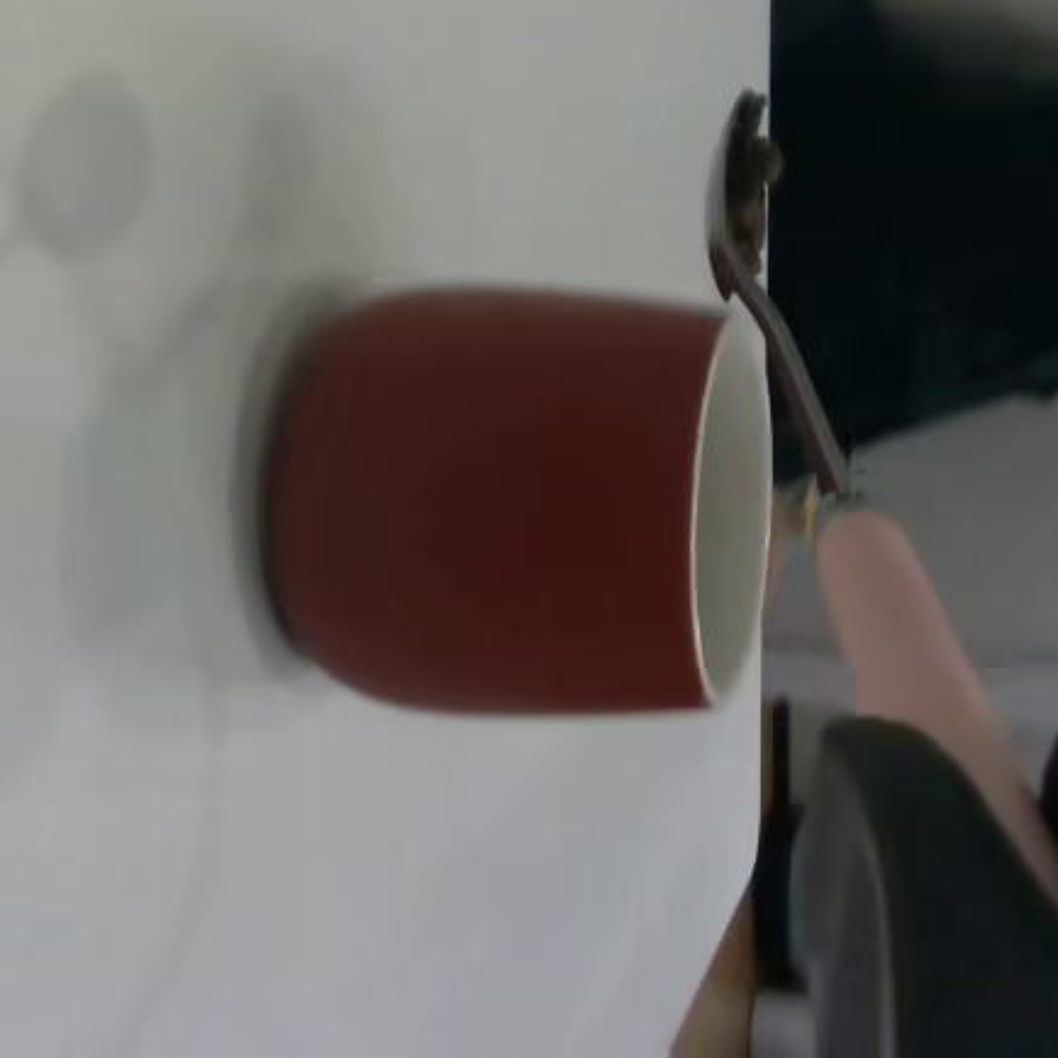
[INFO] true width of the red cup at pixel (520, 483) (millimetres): 109
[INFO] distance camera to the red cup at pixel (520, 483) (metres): 0.264
